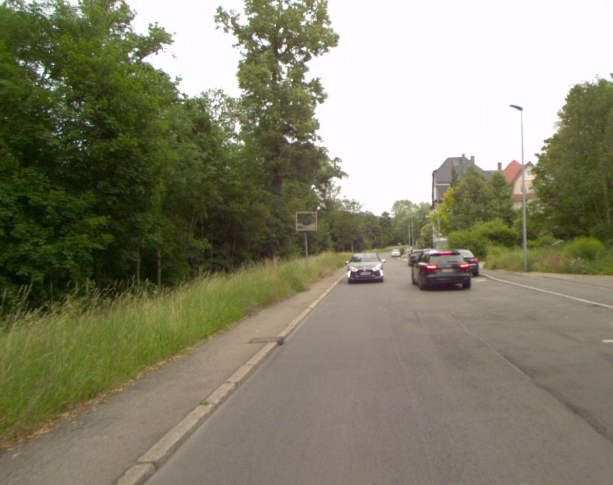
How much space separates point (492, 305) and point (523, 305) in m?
0.81

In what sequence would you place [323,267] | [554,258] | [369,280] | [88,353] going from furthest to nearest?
1. [323,267]
2. [369,280]
3. [554,258]
4. [88,353]

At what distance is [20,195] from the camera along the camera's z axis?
1603 centimetres

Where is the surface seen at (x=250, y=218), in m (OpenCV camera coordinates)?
(-4.20, -1.90, 38.97)

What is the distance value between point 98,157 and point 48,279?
4.57 metres

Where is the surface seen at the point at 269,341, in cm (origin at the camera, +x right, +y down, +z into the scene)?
(-62, 184, 882)

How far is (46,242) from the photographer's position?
1715 centimetres

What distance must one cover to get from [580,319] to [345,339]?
16.2 feet

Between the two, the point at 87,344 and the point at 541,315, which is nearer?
the point at 87,344

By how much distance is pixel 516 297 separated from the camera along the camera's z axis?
1324 centimetres

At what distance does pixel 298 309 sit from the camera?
13.4 meters

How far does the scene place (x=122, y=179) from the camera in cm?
1770

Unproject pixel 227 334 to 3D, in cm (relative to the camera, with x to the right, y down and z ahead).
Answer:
(-157, 194, 1002)

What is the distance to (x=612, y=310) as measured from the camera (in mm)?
9981

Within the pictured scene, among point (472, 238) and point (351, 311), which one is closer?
point (351, 311)

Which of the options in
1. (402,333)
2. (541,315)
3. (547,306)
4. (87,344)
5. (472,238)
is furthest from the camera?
(472,238)

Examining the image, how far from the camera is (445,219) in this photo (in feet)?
182

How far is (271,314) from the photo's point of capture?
12628 mm

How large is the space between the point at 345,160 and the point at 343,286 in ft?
157

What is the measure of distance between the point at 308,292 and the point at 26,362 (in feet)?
44.1

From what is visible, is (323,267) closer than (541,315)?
No

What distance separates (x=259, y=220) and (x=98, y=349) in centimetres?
3468

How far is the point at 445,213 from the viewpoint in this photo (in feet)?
183
